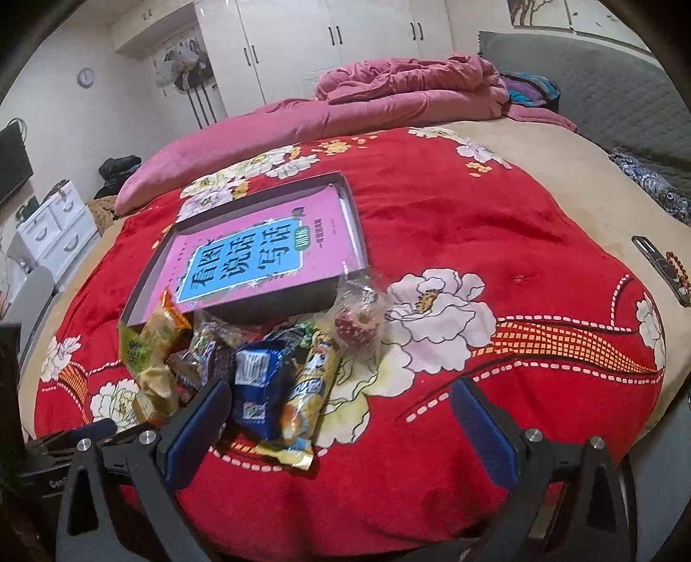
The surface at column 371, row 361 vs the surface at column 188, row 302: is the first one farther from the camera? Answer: No.
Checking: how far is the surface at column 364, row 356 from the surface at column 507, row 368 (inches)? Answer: 4.2
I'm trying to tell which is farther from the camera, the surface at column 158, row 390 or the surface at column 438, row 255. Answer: surface at column 438, row 255
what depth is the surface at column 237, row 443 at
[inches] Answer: 6.4
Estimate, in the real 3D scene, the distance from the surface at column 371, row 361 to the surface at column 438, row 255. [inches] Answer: 5.4
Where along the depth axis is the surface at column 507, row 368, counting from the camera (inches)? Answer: 6.3
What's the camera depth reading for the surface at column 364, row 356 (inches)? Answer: 7.4
